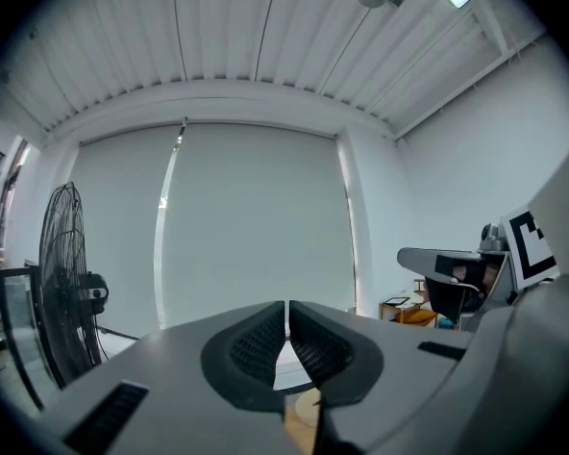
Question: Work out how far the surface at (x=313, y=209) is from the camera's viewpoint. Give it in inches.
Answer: Around 60.0 in.

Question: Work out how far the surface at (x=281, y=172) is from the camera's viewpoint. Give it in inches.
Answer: Around 59.3 in.

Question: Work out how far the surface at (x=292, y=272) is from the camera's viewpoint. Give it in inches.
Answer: Around 52.7 in.

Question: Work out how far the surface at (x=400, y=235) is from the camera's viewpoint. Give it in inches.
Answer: Around 60.1 in.

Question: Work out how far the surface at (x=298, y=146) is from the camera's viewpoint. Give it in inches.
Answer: Around 64.5 in.

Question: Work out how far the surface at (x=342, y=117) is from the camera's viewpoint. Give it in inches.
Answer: Around 62.9 in.

